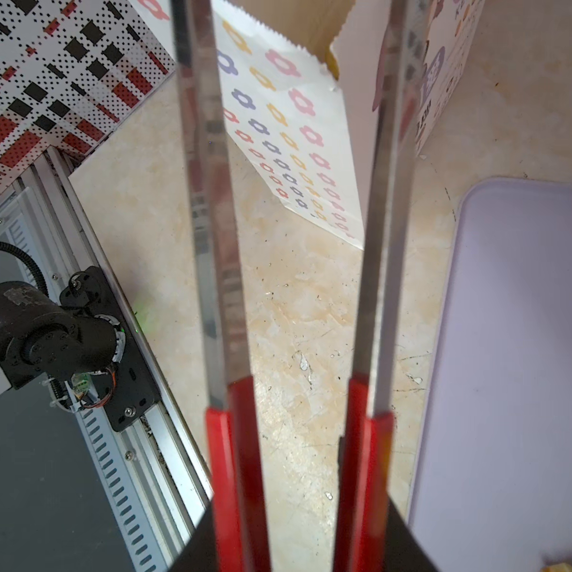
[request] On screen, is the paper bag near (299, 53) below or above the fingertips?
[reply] The paper bag near (299, 53) appears above the fingertips in the shot.
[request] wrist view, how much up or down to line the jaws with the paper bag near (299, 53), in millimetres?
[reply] Around 103 millimeters up, I think.
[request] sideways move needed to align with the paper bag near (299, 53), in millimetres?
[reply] Just about 2 millimeters right.
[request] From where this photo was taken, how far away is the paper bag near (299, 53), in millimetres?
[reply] It's roughly 110 millimeters from the lens.
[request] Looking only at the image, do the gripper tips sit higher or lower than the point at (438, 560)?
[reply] The gripper tips are higher in the image.
